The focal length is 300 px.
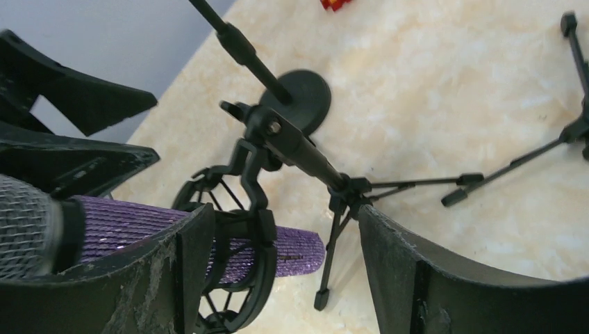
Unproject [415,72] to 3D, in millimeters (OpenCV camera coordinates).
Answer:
(140, -112, 347)

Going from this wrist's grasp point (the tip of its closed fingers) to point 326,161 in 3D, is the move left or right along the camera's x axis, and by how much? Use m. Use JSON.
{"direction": "right", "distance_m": 0.027}

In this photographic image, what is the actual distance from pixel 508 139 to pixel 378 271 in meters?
0.244

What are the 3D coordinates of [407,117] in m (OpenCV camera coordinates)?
(0.125, -0.057, 0.333)

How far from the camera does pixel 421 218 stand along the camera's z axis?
0.290m

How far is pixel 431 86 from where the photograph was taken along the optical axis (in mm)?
332

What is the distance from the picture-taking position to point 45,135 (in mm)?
192

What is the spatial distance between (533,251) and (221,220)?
250 mm

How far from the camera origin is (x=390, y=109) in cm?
34.7

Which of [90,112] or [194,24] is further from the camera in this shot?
[194,24]

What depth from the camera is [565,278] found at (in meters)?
0.226

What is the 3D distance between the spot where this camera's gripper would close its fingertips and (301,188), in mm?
219

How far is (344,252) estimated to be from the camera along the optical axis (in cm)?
31.5

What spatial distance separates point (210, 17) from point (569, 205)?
1.144ft

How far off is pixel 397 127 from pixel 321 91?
110mm

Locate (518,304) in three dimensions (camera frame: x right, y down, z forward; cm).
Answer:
(3.5, 2.1, 4.7)

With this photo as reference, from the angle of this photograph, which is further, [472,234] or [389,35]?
[389,35]

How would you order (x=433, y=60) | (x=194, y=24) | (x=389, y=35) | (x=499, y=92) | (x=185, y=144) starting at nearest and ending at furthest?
(x=499, y=92), (x=433, y=60), (x=389, y=35), (x=185, y=144), (x=194, y=24)

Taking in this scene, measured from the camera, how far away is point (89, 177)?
211 millimetres

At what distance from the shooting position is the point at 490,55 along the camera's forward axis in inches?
12.32

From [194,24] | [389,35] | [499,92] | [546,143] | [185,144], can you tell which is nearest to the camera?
[546,143]

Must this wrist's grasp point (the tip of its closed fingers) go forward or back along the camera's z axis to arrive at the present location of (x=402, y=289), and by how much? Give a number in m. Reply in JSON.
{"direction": "back", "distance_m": 0.059}

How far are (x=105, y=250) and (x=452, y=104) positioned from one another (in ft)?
1.072

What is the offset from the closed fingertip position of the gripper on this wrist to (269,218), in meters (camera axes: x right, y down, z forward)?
(-0.010, 0.007, 0.017)

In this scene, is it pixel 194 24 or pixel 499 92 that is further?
pixel 194 24

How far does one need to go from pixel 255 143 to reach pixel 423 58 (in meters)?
0.276

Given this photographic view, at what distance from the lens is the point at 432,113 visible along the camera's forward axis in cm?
32.1
